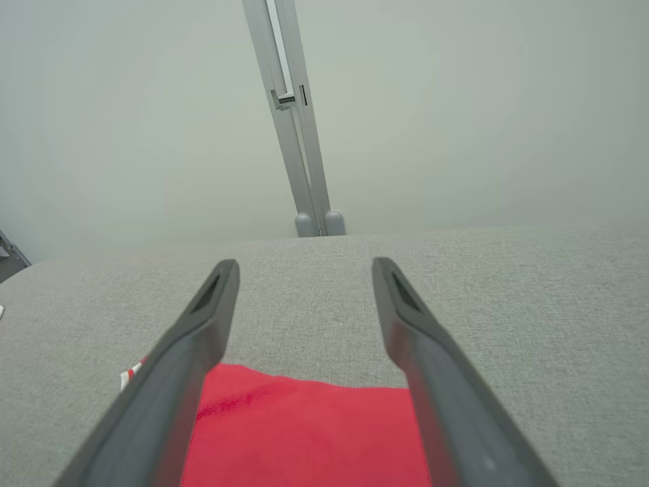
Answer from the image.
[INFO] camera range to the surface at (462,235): 40.4 centimetres
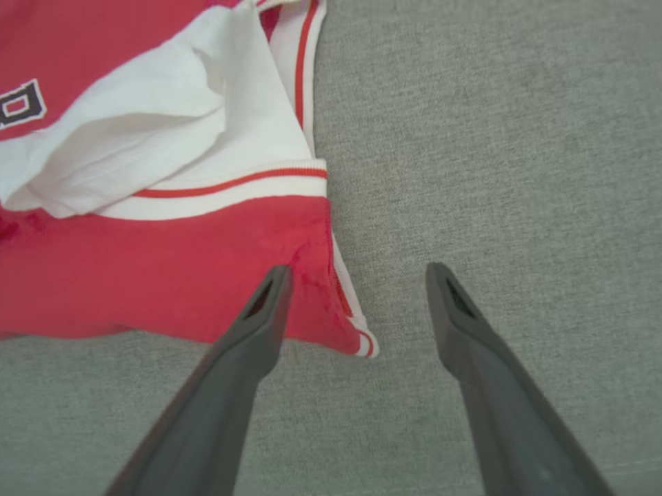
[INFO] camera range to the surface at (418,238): 13.2 centimetres
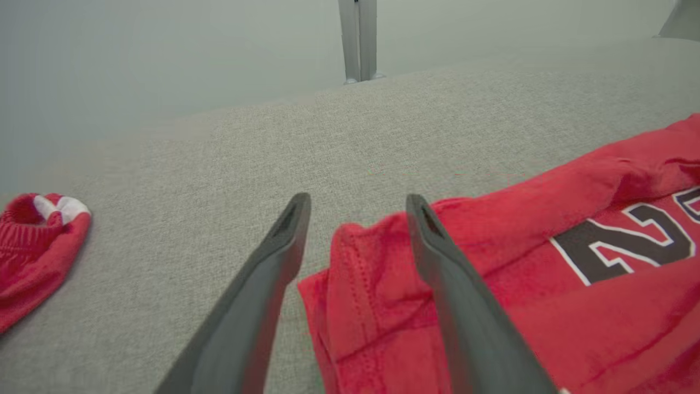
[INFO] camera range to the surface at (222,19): 48.5 centimetres
